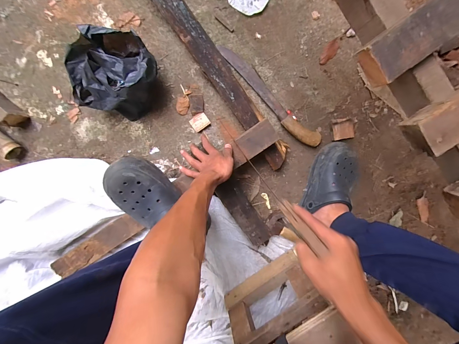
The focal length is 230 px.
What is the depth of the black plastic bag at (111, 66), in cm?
52.9
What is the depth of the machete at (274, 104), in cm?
59.7
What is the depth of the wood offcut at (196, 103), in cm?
59.0
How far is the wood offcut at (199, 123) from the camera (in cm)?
60.2
